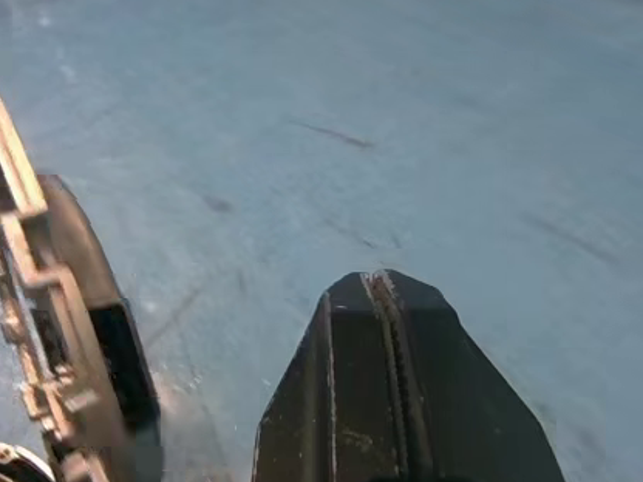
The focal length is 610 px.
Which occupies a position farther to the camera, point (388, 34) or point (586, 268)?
point (388, 34)

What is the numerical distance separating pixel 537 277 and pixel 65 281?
0.529 ft

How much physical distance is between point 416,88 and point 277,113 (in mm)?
67

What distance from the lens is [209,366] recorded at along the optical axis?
7.43 inches

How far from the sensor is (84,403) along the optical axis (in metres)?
0.08

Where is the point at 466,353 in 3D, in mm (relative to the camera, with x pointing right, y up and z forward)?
(17, -13, 74)

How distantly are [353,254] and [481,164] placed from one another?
0.07 metres

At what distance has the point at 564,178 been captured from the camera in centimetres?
23.8

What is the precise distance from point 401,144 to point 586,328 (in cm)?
10.9

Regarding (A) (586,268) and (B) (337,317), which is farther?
(A) (586,268)

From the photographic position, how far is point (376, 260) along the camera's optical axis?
0.21 m

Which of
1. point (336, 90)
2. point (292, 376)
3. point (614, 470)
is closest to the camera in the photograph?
point (292, 376)

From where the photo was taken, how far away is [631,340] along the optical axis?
0.614 ft

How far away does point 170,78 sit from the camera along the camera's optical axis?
312mm

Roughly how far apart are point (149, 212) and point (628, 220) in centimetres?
17.9

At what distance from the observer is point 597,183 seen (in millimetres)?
235

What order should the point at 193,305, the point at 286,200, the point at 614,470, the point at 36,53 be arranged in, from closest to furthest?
the point at 614,470, the point at 193,305, the point at 286,200, the point at 36,53

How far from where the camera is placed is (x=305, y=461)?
0.06 metres

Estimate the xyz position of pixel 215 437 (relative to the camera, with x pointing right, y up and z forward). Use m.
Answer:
(-0.030, -0.056, 0.173)

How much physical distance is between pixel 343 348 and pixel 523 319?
0.13m

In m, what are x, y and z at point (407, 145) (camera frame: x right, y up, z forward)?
(0.036, 0.040, 0.259)

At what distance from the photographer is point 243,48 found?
0.33 meters

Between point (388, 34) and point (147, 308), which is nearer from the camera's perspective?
point (147, 308)
